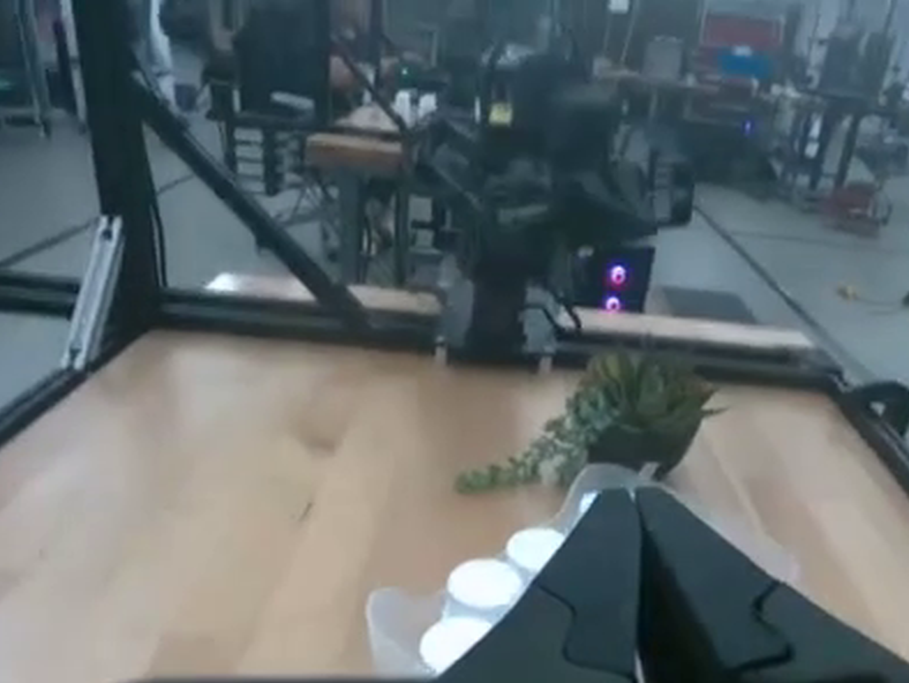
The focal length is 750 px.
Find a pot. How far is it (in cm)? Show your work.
Location: (628, 446)
Endpoints: (587, 455), (688, 449)
Size in pixels = √((688 - 587)² + (455 - 449)²) = 101 px
Physical size ≈ 7.8 cm
Distance from the camera = focal length · physical size / size in pixels = 750 · 7.8 / 101 = 57.9 cm
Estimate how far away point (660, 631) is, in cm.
8.5
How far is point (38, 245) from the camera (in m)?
2.941
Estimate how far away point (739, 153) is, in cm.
485.9
